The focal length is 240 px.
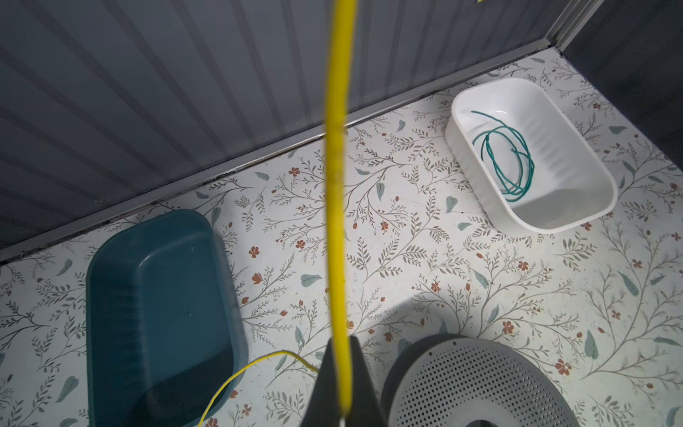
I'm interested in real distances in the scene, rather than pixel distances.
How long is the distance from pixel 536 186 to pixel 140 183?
687 mm

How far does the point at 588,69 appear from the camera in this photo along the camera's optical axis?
1.734 feet

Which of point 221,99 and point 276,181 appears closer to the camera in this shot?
point 221,99

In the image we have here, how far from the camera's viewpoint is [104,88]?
28.9 centimetres

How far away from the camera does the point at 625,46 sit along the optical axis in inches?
18.27

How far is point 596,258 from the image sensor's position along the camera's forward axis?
36.2 cm

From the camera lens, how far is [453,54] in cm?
48.2

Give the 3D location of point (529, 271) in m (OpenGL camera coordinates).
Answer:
(0.280, -0.081, -0.359)

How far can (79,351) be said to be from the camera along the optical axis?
0.339m

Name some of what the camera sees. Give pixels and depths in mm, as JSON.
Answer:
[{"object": "white tub", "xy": [562, 160], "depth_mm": 388}]

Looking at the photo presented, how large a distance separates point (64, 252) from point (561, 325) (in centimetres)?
76.5

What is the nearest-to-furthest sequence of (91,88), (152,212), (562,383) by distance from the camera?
(91,88)
(562,383)
(152,212)

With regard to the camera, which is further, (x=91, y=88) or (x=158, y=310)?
(x=158, y=310)

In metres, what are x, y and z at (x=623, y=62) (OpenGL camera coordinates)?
(0.558, 0.280, -0.474)

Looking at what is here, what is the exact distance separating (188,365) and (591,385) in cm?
53.2

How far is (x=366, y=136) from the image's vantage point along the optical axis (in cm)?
45.0

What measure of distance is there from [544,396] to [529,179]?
0.968ft

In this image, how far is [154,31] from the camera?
265mm
